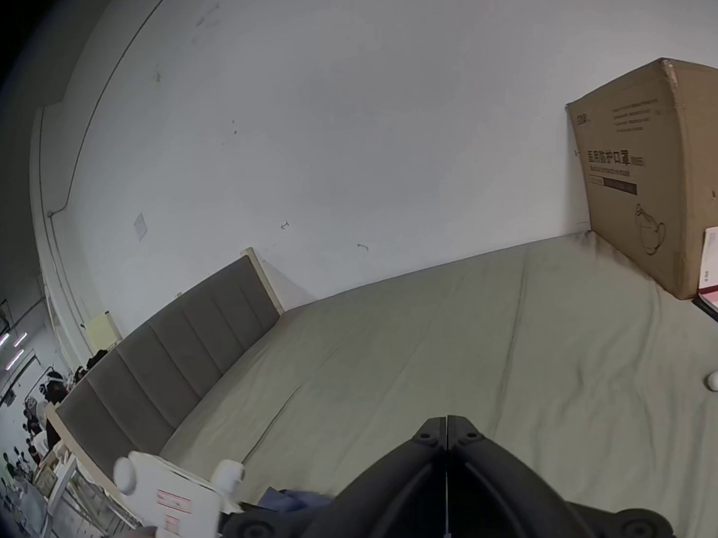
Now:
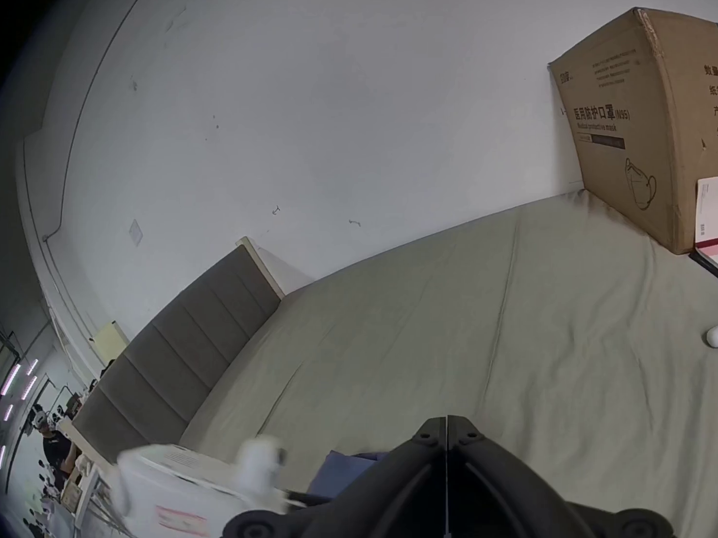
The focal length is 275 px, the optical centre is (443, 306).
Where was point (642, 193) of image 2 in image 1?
[649, 239]
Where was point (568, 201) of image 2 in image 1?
[575, 242]
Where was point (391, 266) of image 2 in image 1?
[397, 293]
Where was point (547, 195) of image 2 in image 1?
[555, 234]
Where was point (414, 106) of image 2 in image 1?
[433, 136]
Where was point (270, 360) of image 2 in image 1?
[267, 376]
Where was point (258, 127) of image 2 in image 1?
[276, 139]
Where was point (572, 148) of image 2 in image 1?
[582, 189]
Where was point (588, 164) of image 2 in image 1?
[597, 206]
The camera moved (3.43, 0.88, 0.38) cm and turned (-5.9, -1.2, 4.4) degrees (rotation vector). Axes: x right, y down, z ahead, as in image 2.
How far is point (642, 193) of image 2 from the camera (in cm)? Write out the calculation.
Match in image 1: (649, 239)
Lens distortion: too large to triangulate
Depth ≈ 50.9 cm
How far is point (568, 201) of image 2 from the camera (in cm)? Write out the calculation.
Match in image 1: (575, 242)
Lens distortion: too large to triangulate
Depth ≈ 85.0 cm
